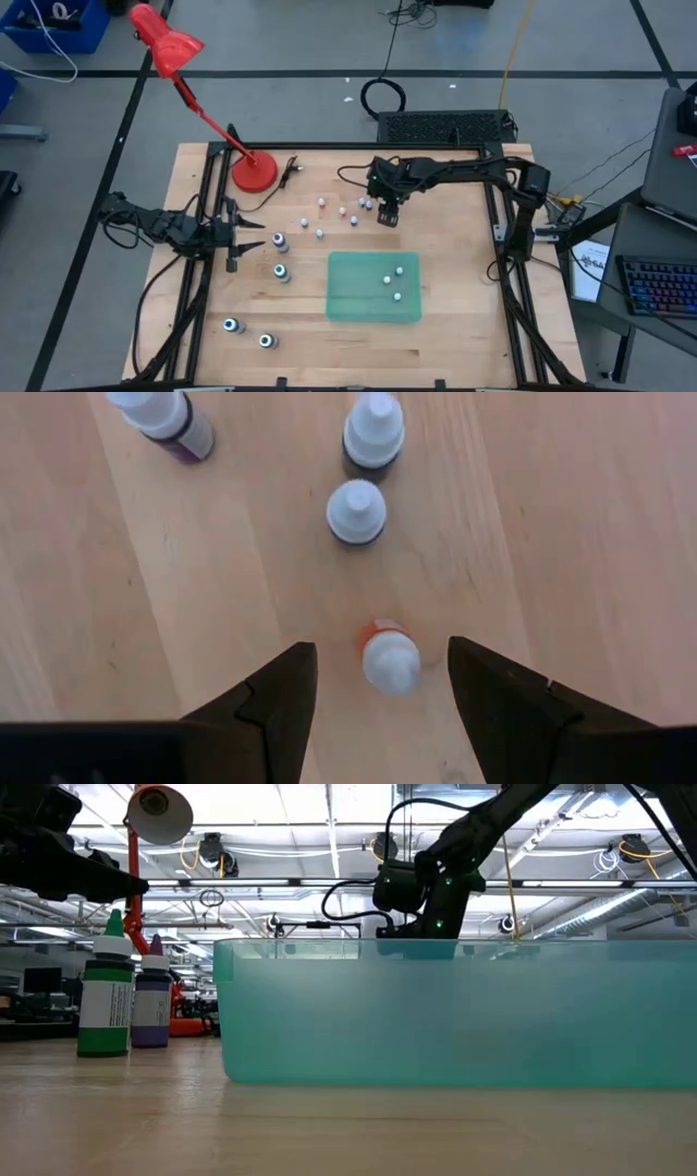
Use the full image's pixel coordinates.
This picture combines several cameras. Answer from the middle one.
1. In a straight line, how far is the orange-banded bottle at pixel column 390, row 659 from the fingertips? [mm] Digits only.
16
